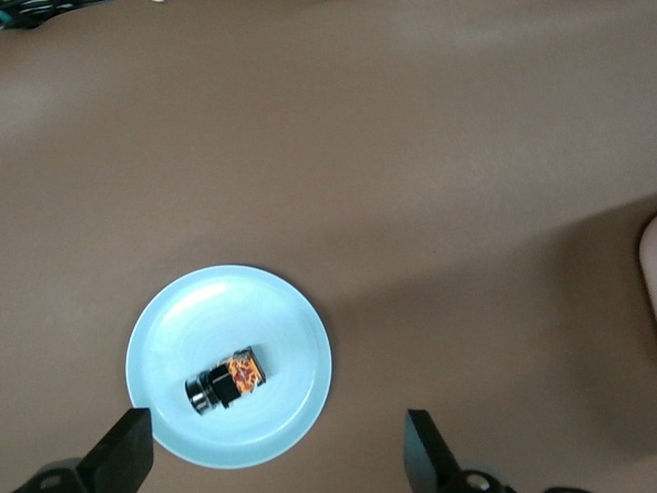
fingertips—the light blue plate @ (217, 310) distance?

Roughly 24.5 cm

